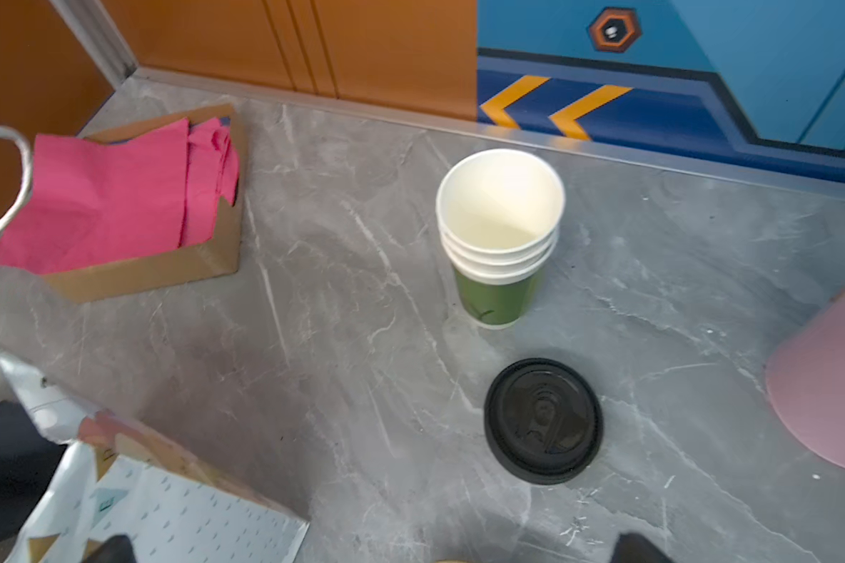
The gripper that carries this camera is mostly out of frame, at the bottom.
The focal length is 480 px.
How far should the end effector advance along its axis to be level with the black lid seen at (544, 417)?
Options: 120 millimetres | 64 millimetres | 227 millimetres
227 millimetres
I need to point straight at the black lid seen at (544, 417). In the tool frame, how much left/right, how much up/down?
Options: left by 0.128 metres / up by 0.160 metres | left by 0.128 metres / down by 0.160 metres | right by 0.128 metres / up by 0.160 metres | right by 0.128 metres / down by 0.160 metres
right by 0.128 metres / down by 0.160 metres
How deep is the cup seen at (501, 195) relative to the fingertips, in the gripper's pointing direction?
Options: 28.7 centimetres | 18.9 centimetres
28.7 centimetres
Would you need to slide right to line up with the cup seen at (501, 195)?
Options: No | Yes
Yes
